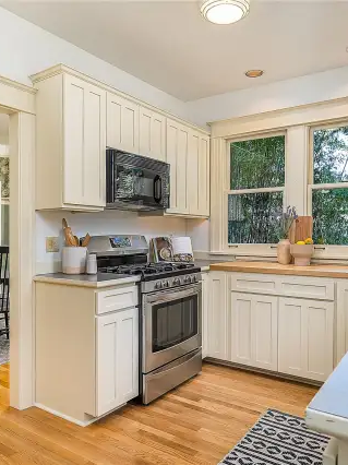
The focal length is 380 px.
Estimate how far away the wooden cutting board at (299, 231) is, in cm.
360.2
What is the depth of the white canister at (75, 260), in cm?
276.3
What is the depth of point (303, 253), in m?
3.420
